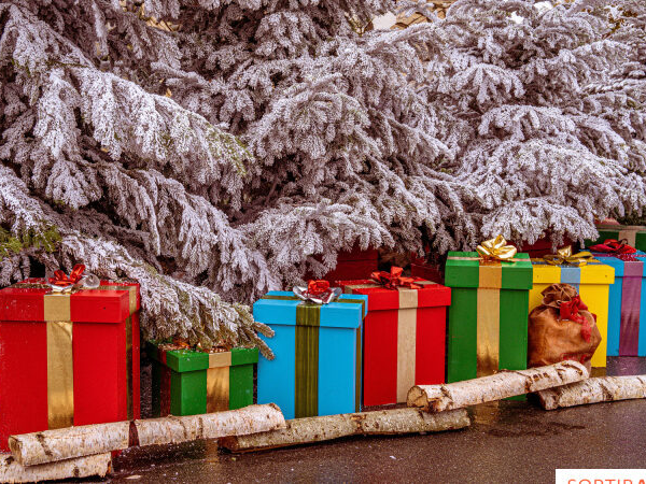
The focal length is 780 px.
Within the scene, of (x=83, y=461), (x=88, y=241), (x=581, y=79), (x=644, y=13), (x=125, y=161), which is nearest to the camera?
(x=83, y=461)

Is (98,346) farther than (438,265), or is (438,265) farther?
(438,265)

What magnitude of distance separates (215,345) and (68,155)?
1163mm

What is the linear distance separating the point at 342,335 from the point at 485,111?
2.62m

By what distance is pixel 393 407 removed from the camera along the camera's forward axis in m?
3.81

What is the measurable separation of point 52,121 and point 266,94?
58.0 inches

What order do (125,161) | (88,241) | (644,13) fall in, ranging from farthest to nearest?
1. (644,13)
2. (125,161)
3. (88,241)

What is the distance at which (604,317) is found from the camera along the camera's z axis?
442cm

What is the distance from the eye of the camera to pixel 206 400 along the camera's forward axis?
10.9 ft

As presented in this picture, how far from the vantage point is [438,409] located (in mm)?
3382

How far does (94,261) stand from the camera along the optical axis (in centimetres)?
339

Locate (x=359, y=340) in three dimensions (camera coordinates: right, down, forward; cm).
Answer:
(16, 45, 355)

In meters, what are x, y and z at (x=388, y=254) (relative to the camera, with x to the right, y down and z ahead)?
(0.41, 0.08, 4.94)

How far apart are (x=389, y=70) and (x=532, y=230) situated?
124 centimetres

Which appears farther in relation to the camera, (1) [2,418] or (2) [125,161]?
(2) [125,161]

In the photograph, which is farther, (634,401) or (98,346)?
(634,401)

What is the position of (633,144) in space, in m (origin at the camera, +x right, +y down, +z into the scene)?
(2.19, -0.69, 5.56)

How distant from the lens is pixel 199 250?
152 inches

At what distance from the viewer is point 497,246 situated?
13.3ft

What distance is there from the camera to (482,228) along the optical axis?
15.1ft

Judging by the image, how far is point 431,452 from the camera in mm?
3251

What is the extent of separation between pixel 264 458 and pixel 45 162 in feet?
5.56

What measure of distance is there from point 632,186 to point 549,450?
2.50 m
